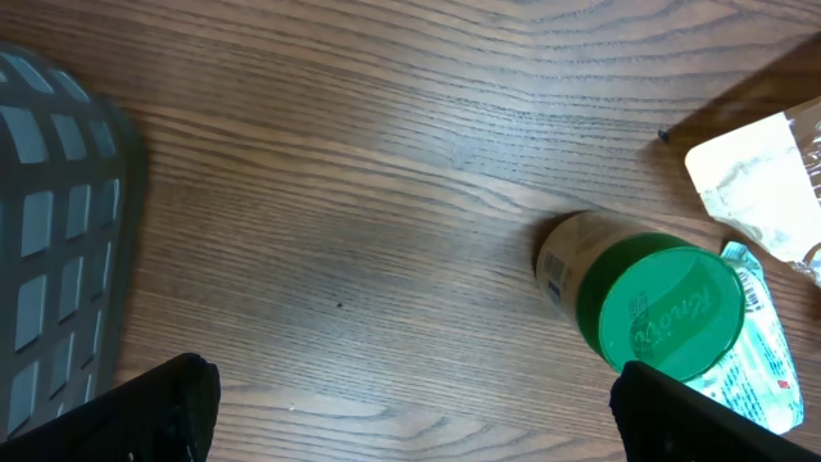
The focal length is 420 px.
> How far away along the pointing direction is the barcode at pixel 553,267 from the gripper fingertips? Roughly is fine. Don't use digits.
Twelve centimetres
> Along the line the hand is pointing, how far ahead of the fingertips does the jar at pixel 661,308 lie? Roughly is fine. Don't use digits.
Eight centimetres
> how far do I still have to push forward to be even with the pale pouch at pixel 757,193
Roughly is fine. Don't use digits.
Thirteen centimetres
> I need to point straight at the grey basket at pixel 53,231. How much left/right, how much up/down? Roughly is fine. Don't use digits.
Left thirteen centimetres and up zero centimetres
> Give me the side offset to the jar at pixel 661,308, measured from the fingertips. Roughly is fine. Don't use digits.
Right eleven centimetres
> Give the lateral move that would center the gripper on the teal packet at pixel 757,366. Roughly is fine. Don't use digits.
Right twenty-one centimetres
